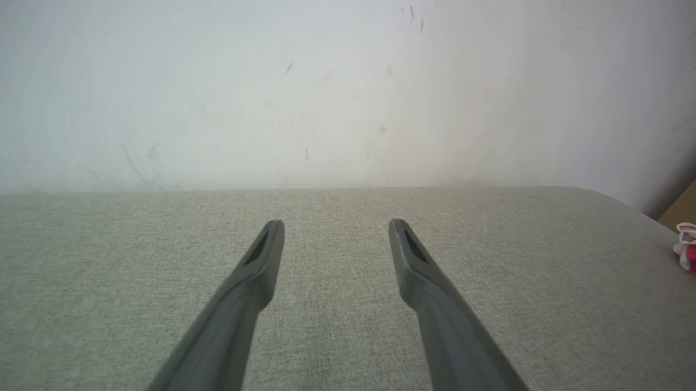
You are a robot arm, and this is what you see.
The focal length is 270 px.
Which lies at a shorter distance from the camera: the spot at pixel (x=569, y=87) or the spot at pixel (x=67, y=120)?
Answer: spot at pixel (x=67, y=120)
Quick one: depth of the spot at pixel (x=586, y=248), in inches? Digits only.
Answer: 11.1
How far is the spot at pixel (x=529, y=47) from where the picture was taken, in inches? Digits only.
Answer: 16.5
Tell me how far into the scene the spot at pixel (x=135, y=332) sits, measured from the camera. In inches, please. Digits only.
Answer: 5.9
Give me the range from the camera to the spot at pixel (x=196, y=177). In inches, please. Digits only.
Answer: 16.8
